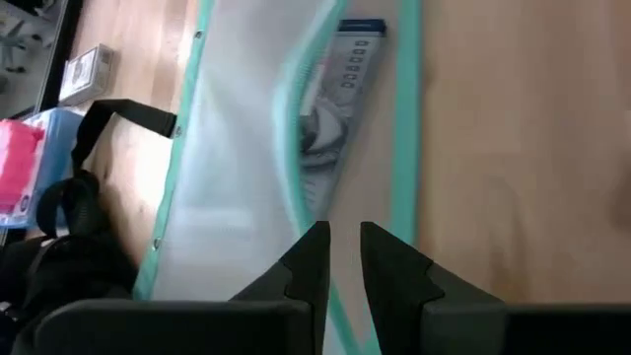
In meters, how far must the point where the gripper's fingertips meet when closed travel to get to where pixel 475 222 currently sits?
0.093

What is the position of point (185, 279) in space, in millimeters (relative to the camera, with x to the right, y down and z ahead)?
(-113, 85, 273)

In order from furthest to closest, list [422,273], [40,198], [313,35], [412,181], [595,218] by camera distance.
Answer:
[40,198], [313,35], [412,181], [595,218], [422,273]

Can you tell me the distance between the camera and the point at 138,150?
353 mm

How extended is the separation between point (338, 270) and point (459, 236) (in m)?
0.075

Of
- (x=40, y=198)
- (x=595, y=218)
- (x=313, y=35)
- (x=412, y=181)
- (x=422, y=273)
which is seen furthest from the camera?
(x=40, y=198)

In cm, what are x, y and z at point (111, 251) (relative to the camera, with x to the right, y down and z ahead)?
(-19.7, 6.9, 30.2)

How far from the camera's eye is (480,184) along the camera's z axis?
0.557ft

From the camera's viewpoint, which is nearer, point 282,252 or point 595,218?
point 595,218

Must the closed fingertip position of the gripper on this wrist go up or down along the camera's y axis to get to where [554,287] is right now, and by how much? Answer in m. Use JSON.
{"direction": "down", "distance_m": 0.030}

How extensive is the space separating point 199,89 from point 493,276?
11.59 inches

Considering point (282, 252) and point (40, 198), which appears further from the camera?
point (40, 198)

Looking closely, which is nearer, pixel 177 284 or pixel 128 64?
pixel 177 284

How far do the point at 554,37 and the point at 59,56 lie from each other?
690mm

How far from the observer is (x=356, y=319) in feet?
0.620

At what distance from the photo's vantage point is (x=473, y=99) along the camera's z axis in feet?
0.596

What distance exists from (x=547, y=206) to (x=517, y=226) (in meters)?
0.016

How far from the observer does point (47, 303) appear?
9.43 inches

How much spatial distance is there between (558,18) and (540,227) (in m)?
0.112

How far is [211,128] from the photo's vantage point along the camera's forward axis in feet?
0.963

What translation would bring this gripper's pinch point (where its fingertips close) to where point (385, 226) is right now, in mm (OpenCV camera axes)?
(31, 9, 82)

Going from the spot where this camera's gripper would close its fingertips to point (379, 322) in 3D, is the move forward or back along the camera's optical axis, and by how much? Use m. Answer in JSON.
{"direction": "back", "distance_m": 0.027}

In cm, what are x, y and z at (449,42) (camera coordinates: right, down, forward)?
(8.1, -8.5, 19.6)

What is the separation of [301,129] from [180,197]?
14.7 centimetres

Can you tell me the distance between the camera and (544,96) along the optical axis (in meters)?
0.163

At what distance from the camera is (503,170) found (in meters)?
0.166

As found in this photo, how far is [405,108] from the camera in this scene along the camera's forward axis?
20.2cm
